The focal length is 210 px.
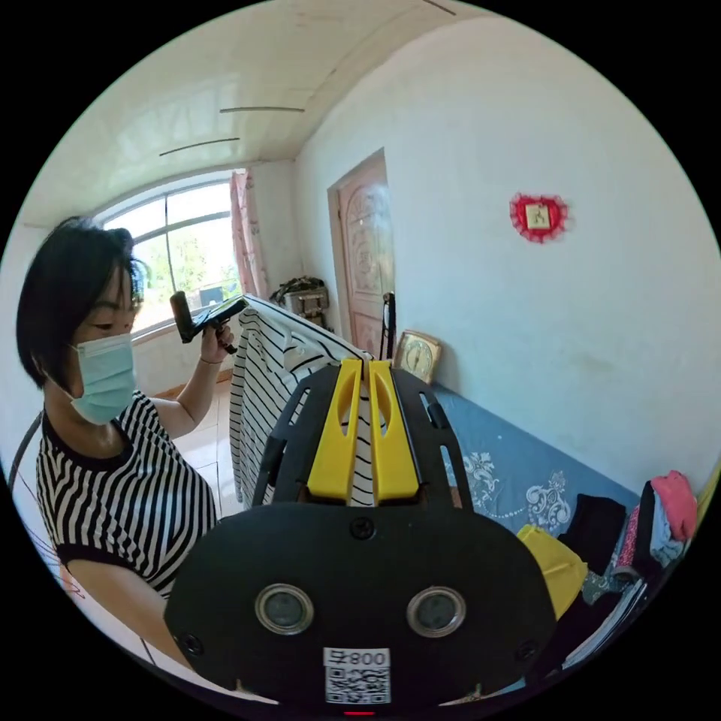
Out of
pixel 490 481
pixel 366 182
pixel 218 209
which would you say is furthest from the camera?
pixel 218 209

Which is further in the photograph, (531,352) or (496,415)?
(496,415)

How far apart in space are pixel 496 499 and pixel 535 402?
0.661 metres

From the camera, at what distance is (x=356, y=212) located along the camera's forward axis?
2.068 metres

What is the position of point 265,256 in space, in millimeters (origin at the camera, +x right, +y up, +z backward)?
(-1718, 1952, -3175)

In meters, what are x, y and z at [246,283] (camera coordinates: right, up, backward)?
(-2.010, 1.448, -3.144)

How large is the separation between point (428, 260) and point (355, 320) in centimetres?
161.4

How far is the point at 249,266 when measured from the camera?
10.130 feet

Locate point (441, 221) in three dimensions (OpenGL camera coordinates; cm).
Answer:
(56.4, 104.2, -122.7)

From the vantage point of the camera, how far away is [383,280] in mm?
2106

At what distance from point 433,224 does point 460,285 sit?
510 mm

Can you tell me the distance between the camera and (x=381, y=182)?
61.51 inches

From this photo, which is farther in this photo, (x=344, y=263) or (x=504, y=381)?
(x=344, y=263)

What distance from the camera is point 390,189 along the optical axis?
1452 millimetres

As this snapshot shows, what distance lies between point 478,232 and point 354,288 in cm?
183.7

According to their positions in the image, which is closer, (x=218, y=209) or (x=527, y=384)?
(x=527, y=384)

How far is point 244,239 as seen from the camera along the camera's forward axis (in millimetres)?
2864

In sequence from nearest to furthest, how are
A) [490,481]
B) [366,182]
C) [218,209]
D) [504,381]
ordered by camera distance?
[490,481], [504,381], [366,182], [218,209]

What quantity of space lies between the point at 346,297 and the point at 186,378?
3383mm

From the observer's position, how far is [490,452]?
3.555ft

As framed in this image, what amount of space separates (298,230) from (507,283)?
3660 mm

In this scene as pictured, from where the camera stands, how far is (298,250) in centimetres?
345.8

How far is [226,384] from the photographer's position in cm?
348.6
